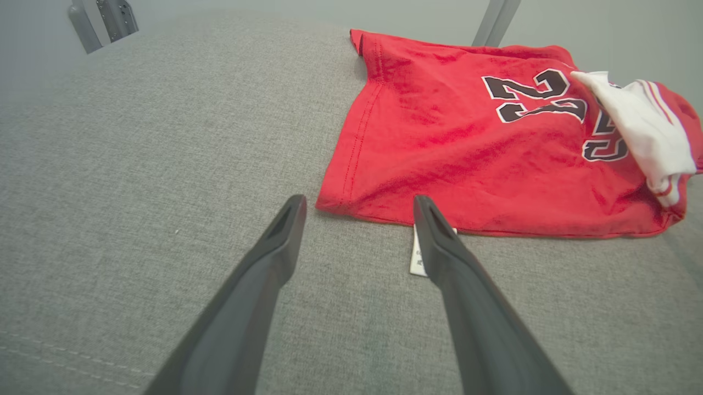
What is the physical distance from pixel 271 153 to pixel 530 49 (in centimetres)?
31.9

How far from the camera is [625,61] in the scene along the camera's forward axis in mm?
639

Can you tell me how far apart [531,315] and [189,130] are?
0.248 m

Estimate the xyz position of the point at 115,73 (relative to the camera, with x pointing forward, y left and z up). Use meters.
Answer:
(0.230, 0.211, 0.104)

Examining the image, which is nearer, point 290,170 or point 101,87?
point 290,170

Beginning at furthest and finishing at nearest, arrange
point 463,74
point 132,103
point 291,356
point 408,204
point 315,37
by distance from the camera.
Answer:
point 315,37, point 463,74, point 132,103, point 408,204, point 291,356

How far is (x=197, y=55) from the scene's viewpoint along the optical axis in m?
0.264

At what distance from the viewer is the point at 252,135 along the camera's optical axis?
0.195m

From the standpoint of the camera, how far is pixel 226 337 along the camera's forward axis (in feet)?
0.196

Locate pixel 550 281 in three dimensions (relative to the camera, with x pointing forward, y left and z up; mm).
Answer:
(156, -119, -56)

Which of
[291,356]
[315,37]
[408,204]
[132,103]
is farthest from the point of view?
[315,37]

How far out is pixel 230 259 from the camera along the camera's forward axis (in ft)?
0.468

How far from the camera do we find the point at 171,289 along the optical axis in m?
0.132

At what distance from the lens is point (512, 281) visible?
0.505ft

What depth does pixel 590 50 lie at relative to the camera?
2.106 ft

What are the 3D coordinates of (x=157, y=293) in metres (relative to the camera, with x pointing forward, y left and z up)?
(0.130, 0.096, -0.052)

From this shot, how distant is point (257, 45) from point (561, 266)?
341mm

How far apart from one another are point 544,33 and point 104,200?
2.890ft

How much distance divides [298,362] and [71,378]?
0.105 m

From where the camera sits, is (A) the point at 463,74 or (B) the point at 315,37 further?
(B) the point at 315,37

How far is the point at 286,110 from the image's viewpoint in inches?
8.57

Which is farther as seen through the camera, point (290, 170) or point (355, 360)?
point (290, 170)

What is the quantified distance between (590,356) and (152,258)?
24.1 centimetres
